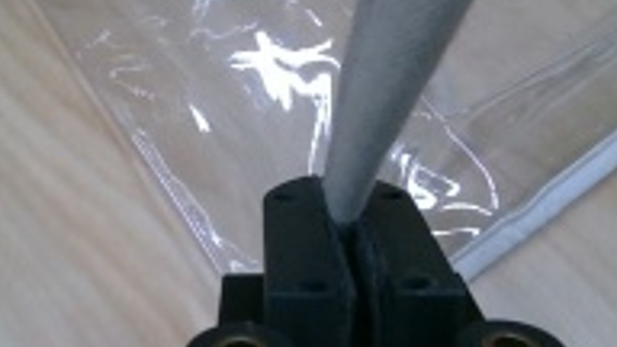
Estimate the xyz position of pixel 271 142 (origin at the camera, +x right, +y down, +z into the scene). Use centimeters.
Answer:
(-1.3, -1.1, 24.4)

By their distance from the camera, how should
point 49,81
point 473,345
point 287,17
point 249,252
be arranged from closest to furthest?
point 473,345, point 249,252, point 49,81, point 287,17

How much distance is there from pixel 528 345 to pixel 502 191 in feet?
0.577

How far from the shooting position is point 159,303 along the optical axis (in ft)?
0.702

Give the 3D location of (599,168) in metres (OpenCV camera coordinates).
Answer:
(0.101, -0.002, 0.250)

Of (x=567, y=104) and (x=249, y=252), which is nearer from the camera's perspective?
(x=249, y=252)

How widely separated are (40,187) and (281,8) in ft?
0.373

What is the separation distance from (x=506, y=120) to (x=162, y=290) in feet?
0.445

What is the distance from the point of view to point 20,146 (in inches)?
9.23

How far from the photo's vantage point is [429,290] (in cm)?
7.9

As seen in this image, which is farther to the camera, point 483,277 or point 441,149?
point 441,149

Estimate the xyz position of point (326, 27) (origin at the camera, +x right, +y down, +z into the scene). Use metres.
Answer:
(0.006, -0.056, 0.270)

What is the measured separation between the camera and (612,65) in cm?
27.2

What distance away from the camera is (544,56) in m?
0.271

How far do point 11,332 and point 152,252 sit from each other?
49mm

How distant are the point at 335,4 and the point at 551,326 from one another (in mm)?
141

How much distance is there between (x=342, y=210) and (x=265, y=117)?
146 mm

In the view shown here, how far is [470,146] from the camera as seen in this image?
0.821 ft

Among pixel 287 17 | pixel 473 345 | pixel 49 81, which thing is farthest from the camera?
pixel 287 17

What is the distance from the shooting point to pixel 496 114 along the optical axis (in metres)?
0.258

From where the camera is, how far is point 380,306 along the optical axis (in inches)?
3.23

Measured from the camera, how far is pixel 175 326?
0.693 ft

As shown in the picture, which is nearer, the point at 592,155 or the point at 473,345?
the point at 473,345
